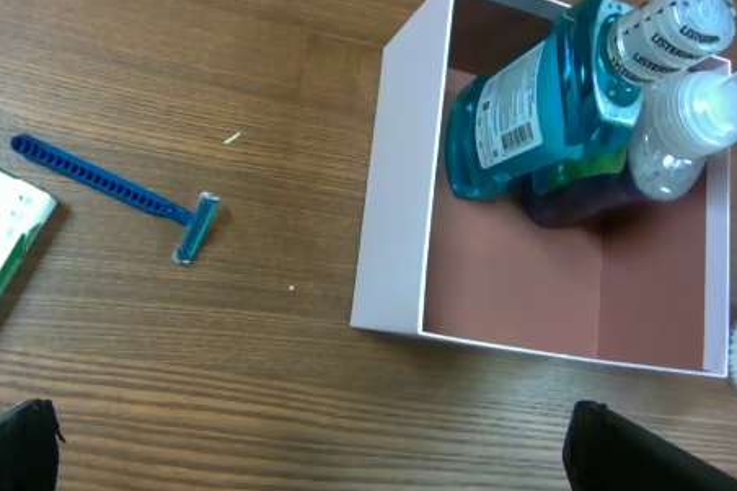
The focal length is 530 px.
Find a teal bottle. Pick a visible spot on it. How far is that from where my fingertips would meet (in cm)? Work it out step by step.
Where the fingertips would meet: at (307, 426), depth ≈ 9.5 cm
Teal bottle: at (543, 115), depth ≈ 26.1 cm
Forward = object depth - fingertip depth = 26.1 - 9.5 = 16.6 cm
Right of the fingertips ≈ 11.5 cm
Down from the fingertips ≈ -9.5 cm
Distance = √(forward² + right² + down²) = √(16.6² + 11.5² + (-9.5)²) = 22.3 cm
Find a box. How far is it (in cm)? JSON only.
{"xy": [609, 294], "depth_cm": 37.4}
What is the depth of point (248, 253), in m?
0.318
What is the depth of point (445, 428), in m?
0.336
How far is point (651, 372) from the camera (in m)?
0.383
